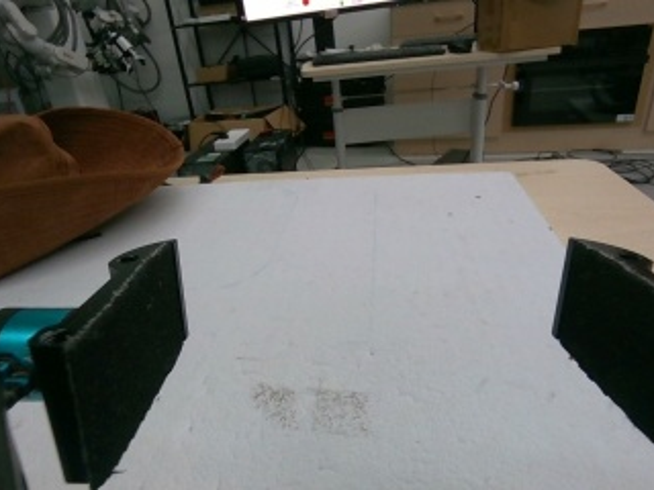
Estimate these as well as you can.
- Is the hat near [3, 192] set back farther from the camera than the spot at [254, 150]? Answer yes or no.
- no
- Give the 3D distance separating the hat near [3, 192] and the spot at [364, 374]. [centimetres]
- 26.6 cm
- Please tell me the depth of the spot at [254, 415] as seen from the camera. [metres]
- 0.189 m
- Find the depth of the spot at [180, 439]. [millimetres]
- 180 mm
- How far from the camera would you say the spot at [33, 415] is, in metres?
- 0.197 m
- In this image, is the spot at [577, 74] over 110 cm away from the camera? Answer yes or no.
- yes
